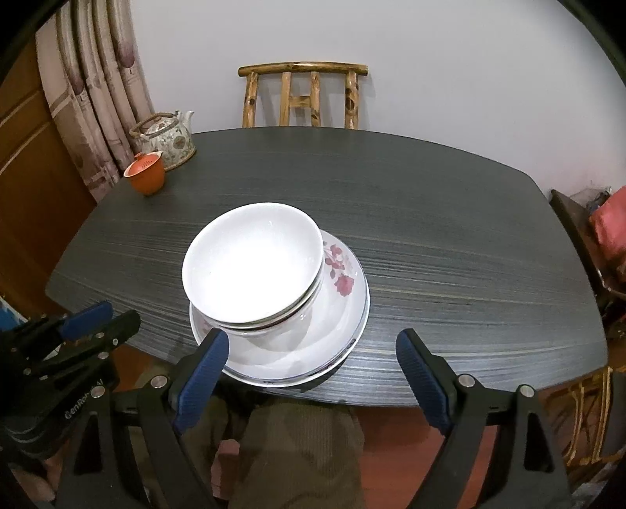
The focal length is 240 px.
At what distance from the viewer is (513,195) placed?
40.0cm

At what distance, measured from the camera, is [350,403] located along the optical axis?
0.201 metres

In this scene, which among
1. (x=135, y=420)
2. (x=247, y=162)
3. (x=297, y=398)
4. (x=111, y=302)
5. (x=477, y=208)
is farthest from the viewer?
(x=247, y=162)

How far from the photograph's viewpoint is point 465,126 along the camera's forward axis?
1.911 feet

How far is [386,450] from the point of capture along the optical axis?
60.6 cm

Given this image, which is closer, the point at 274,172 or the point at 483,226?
the point at 483,226

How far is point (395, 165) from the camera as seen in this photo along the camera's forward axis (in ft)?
1.434

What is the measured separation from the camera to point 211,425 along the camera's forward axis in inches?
10.22

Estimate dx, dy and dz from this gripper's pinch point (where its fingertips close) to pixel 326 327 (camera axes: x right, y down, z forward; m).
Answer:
(0.013, 0.023, 0.096)

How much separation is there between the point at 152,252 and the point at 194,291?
0.741ft

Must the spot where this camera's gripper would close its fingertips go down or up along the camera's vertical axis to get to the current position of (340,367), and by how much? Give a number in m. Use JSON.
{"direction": "down", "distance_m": 0.065}

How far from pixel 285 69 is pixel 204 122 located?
16.54 inches

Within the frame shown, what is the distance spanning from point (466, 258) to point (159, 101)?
3.889 feet

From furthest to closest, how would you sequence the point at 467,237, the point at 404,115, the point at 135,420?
the point at 404,115 > the point at 467,237 > the point at 135,420

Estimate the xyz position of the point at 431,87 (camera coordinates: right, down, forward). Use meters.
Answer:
(0.366, -0.539, 0.524)

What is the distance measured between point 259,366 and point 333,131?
0.549m

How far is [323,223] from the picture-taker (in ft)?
1.117

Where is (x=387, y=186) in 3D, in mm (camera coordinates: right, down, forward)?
(133, -137, 393)

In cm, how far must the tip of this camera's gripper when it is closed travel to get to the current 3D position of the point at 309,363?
8.0

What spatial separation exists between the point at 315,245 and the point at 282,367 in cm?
10.8

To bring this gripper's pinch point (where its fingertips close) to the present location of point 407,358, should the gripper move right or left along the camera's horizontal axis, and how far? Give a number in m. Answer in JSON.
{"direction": "right", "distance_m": 0.042}

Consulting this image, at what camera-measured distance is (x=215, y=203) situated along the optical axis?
0.378 meters

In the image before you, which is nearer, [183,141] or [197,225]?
[197,225]

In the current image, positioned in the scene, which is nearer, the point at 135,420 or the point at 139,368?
the point at 135,420

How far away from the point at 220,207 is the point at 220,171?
0.403 ft

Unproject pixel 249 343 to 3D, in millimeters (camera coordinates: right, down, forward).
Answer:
(-59, 75, 218)

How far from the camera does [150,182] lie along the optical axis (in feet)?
1.267
